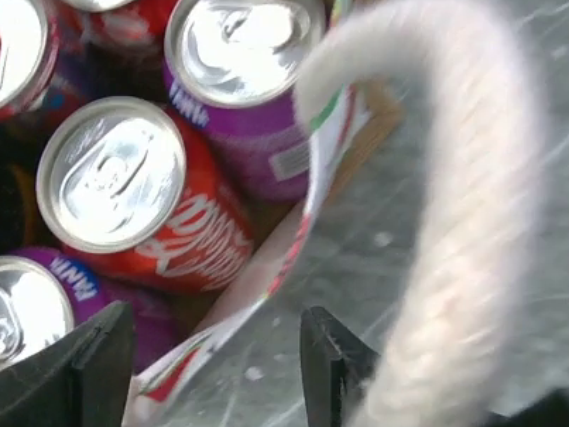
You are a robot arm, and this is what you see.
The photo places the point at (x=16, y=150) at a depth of 198 mm.
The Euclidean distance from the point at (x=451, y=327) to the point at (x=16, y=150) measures 182 mm.
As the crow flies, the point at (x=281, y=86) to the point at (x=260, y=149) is 29 mm.
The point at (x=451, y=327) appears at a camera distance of 64 mm.
